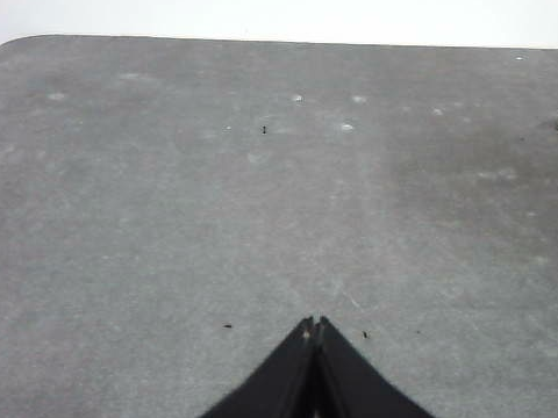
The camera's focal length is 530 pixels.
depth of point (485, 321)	27.3 cm
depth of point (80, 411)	23.1 cm
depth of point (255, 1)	67.3 cm
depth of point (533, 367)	24.8 cm
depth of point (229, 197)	37.3 cm
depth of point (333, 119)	49.0 cm
